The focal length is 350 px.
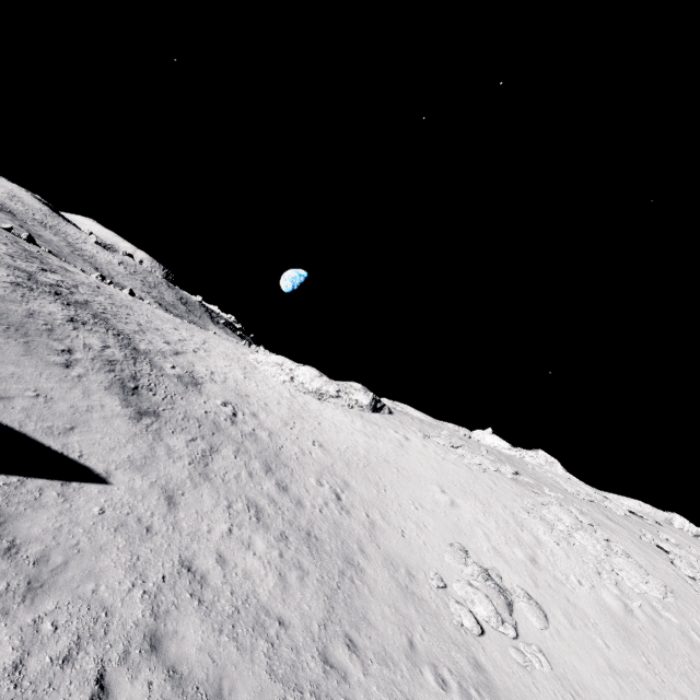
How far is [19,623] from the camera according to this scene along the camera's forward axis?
5.76 meters

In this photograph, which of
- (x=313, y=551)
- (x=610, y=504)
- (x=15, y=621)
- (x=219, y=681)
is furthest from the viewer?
(x=610, y=504)

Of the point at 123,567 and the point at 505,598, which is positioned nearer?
the point at 123,567

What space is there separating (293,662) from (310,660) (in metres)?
0.48

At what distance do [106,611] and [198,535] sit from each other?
3314 mm

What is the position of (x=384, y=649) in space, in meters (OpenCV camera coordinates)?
(0.94, 8.20, 9.59)

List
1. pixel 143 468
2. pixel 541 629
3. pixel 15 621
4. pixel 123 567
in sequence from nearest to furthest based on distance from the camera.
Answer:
1. pixel 15 621
2. pixel 123 567
3. pixel 143 468
4. pixel 541 629

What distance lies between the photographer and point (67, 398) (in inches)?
488

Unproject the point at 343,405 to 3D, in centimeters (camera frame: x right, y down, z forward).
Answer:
(-56, 517, 3278)

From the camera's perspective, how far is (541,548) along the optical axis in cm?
1973

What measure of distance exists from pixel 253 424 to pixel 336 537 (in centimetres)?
863

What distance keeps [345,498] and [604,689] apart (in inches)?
444

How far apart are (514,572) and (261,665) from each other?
14099mm

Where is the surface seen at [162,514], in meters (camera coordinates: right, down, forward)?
(-5.34, 4.69, 9.97)

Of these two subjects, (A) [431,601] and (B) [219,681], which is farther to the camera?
(A) [431,601]

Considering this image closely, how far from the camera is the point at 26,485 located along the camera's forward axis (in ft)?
27.3

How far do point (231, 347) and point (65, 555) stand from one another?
117ft

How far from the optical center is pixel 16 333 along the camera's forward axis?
1435cm

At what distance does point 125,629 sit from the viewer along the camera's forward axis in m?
6.62

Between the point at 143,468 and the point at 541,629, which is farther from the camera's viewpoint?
the point at 541,629

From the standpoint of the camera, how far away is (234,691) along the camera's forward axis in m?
6.62

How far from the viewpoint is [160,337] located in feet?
92.6

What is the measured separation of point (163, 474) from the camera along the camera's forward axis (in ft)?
38.2
